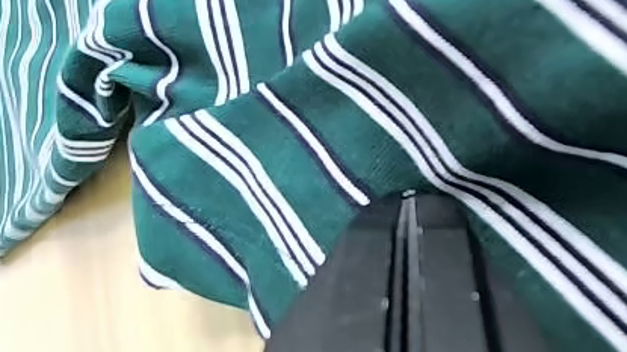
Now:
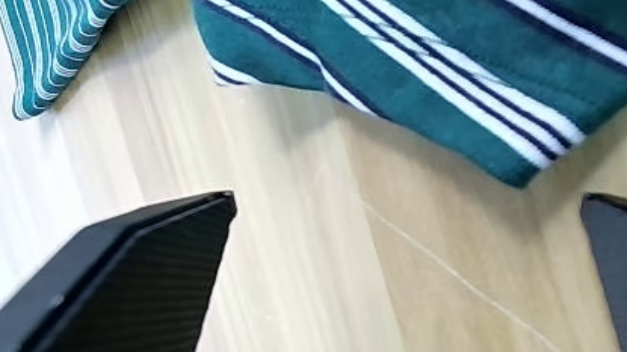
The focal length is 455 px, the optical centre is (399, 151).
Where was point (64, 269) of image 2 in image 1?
on the gripper
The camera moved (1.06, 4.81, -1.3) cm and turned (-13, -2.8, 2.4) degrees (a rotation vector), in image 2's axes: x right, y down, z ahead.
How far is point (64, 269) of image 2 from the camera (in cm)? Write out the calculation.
In image 1: it moves with the camera, so can't triangulate
Estimated depth ≈ 6.1 cm
